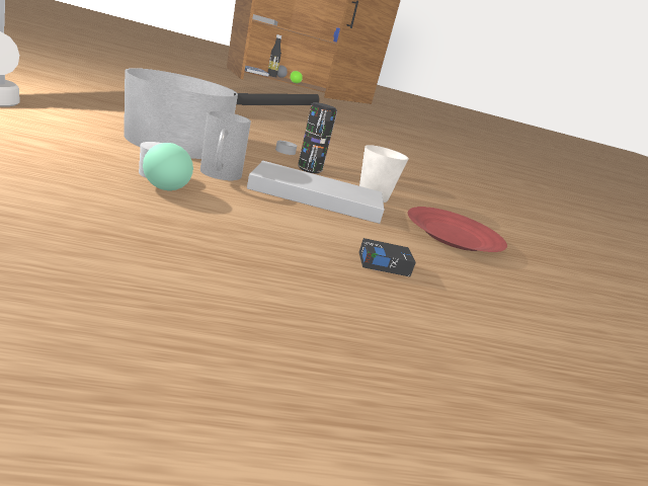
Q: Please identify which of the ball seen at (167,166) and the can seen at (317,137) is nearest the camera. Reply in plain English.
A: The ball is nearer.
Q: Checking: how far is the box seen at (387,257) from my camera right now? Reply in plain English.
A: It's 52.8 cm away.
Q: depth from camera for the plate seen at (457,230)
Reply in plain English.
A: About 74.9 cm.
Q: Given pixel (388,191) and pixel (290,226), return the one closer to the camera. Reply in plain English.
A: Pixel (290,226), it seems.
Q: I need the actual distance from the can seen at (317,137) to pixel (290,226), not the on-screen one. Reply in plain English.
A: 30.3 cm
